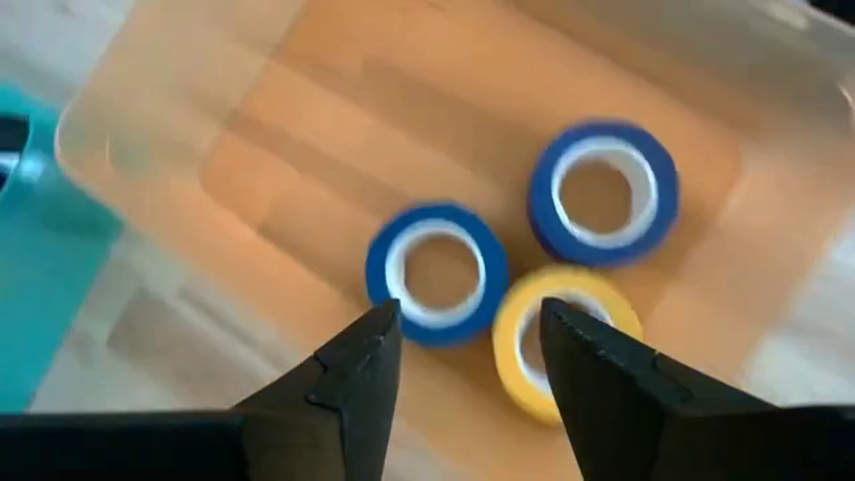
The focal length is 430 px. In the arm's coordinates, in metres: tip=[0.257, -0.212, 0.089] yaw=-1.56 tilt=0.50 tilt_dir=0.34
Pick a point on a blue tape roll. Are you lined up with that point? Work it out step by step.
Blue tape roll: pixel (432, 326)
Going straight down, the gripper lands at: (489, 306)
Error right in the image ≈ -0.024 m
Error up in the image ≈ -0.009 m
Image right, in the arm's axes = (cos(yaw), sin(yaw)) = (cos(-1.56), sin(-1.56)) = (0.011, -1.000)
Image up, in the arm's axes = (-sin(yaw), cos(yaw)) = (1.000, 0.011)
Move = error right × image right + error up × image up = -0.024 × (0.011, -1.000) + (-0.009) × (1.000, 0.011) = (-0.009, 0.024) m
New position = tip + move = (0.257, -0.212) + (-0.009, 0.024) = (0.248, -0.188) m
Distance to move = √((-0.009)² + 0.024²) = 0.026 m
Lined up (within 0.02 m)? 0.026 ≥ 0.02, so no
